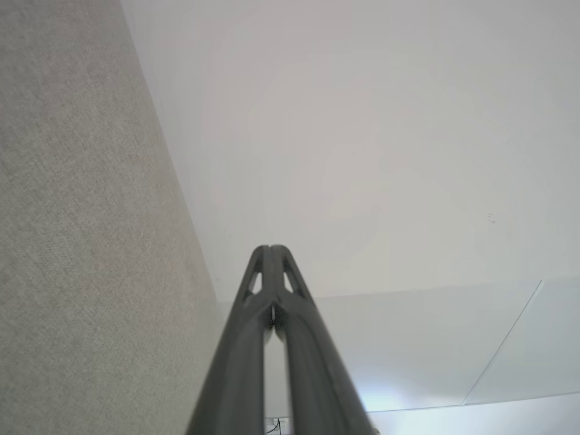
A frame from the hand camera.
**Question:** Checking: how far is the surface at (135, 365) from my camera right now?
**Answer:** approx. 250 millimeters

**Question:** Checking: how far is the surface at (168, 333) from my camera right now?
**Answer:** approx. 317 millimeters

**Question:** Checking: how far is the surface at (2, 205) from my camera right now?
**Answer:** approx. 138 millimeters

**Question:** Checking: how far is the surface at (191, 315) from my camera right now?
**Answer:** approx. 393 millimeters

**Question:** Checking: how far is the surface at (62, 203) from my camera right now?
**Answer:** approx. 177 millimeters

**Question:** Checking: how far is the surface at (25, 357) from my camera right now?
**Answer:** approx. 148 millimeters

